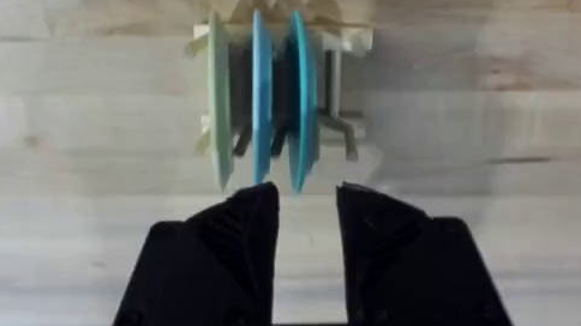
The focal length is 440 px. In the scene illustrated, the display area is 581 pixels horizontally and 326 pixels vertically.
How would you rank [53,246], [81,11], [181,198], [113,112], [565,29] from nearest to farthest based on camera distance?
[565,29], [81,11], [113,112], [181,198], [53,246]

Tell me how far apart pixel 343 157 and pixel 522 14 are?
0.545ft

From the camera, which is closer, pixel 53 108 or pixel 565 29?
pixel 565 29

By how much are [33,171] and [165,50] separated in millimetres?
166

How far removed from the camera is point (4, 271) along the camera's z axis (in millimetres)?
435

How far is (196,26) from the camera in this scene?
0.315 m

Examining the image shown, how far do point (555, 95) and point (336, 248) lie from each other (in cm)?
21.6

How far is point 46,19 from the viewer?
333mm

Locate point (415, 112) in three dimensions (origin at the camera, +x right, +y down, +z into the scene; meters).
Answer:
(0.098, -0.040, 0.339)

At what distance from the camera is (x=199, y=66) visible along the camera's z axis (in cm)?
33.8

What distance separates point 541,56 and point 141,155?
32.3 centimetres

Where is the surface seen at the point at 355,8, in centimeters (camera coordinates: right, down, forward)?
(4.7, -11.0, 31.2)

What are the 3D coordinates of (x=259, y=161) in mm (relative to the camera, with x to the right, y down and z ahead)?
(-17, -1, 242)

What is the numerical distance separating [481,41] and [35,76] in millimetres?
342

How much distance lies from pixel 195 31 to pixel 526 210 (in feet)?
0.998

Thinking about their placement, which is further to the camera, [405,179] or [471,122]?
[405,179]

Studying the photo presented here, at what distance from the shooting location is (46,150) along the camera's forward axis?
0.378 m

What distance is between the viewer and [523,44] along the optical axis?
0.313 meters

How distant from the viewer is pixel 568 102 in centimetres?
32.7

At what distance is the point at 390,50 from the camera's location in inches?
12.69

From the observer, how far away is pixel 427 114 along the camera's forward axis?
1.114 feet

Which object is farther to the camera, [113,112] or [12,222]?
[12,222]

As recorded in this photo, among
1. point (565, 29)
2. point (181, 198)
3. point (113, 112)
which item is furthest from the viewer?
point (181, 198)
